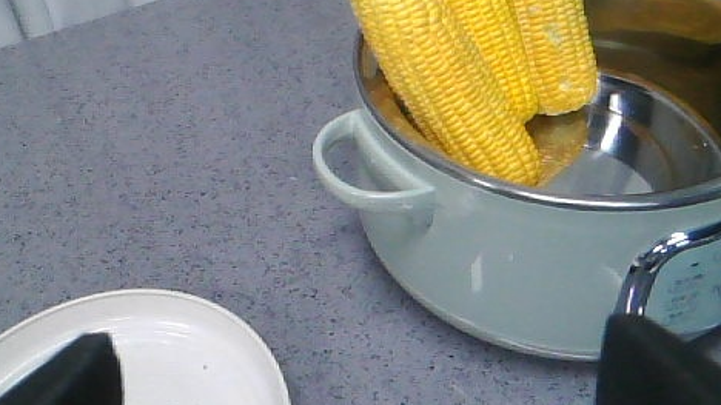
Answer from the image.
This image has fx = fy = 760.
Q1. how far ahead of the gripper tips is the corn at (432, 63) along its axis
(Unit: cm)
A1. 27 cm

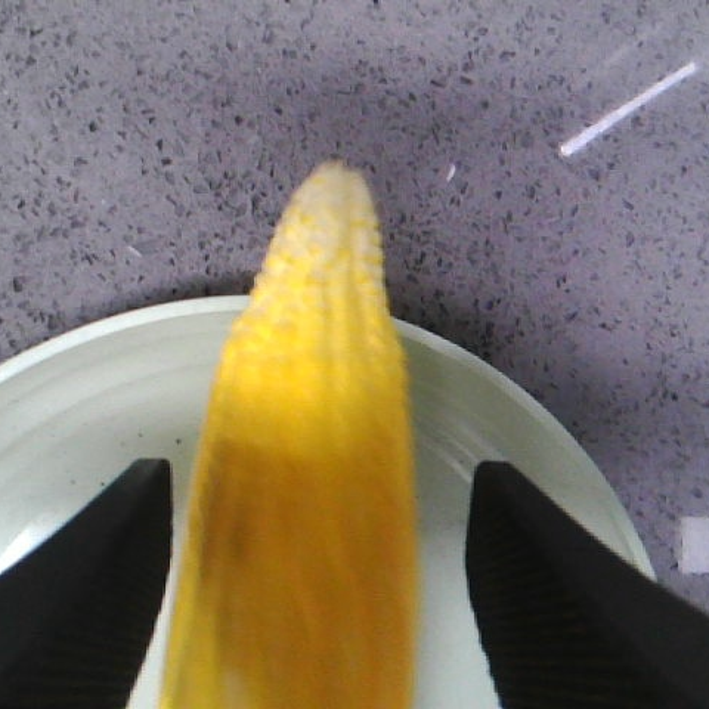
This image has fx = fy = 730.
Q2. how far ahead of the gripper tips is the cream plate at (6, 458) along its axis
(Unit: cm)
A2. 4 cm

